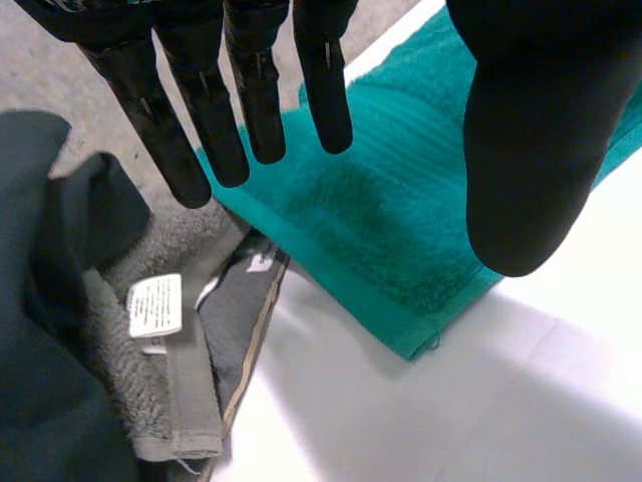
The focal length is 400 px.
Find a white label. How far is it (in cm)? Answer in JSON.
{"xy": [155, 306], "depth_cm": 19.3}
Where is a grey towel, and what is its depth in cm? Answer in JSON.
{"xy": [191, 402], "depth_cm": 16.9}
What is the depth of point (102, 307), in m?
0.18
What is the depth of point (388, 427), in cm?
12.9
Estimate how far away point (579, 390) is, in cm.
10.5
